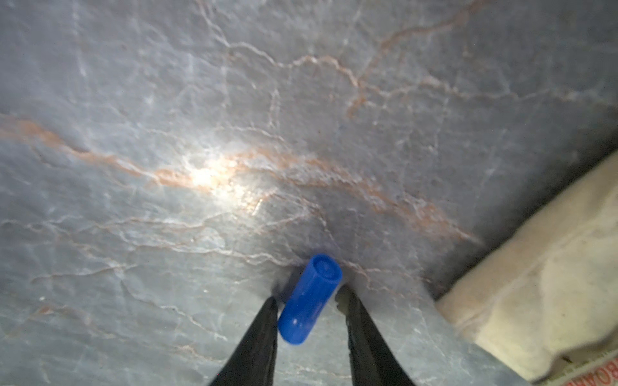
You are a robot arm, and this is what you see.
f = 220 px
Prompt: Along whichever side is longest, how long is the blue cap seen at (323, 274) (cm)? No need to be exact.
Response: 4 centimetres

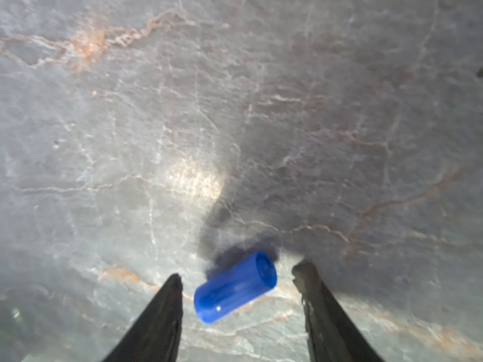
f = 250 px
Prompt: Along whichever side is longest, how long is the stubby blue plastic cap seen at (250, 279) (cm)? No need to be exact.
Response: 4 centimetres

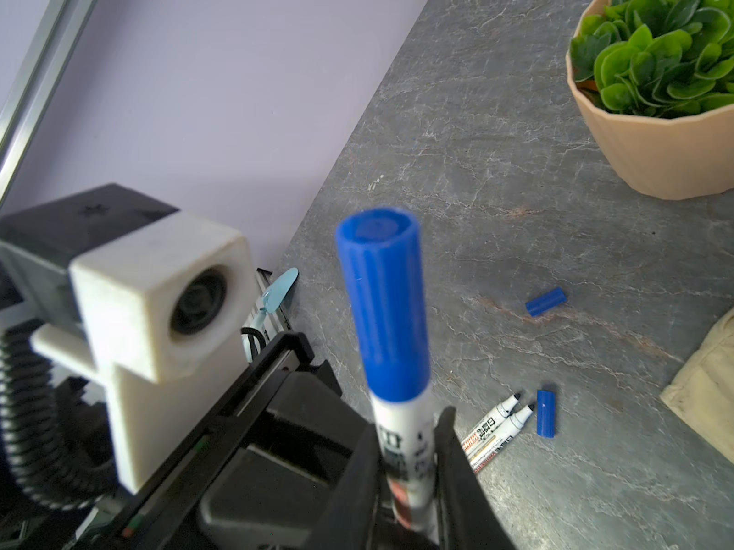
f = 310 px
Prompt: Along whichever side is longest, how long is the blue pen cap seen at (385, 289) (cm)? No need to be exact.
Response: 4 centimetres

